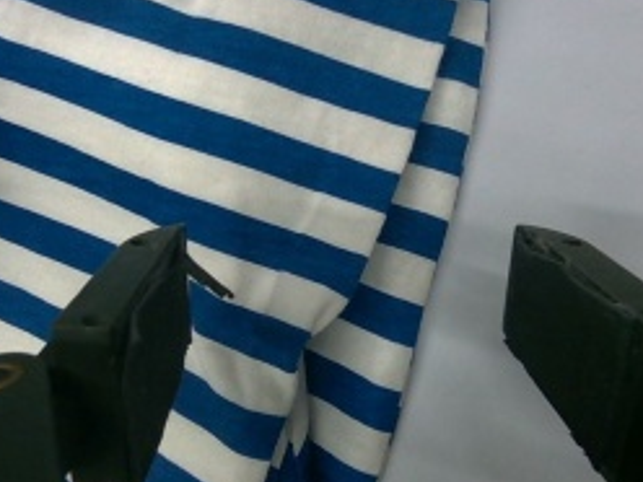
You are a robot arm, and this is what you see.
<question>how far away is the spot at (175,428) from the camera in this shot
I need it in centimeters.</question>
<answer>Roughly 11.9cm.</answer>
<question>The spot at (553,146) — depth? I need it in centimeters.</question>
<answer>Roughly 12.1cm.</answer>
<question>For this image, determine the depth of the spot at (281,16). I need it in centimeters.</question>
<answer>Roughly 11.5cm.</answer>
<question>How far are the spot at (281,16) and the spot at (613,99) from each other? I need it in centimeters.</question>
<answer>Roughly 7.1cm.</answer>
